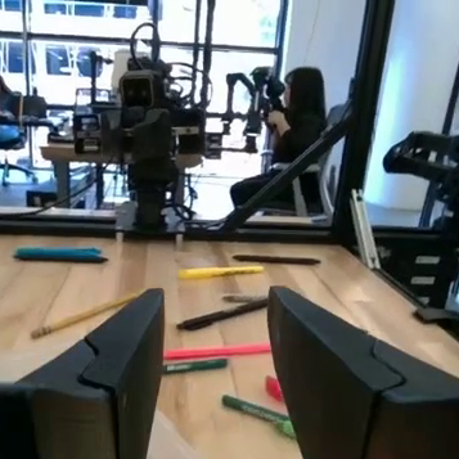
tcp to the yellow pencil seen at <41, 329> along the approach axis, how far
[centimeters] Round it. 29 cm
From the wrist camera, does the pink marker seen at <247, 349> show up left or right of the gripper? Right
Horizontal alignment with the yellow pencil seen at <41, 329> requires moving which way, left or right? Left
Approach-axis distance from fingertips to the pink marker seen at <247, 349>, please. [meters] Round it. 0.28 m
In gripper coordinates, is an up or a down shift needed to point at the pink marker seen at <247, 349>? Down
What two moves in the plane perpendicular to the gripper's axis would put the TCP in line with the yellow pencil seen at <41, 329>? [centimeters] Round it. 16 cm left, 19 cm down
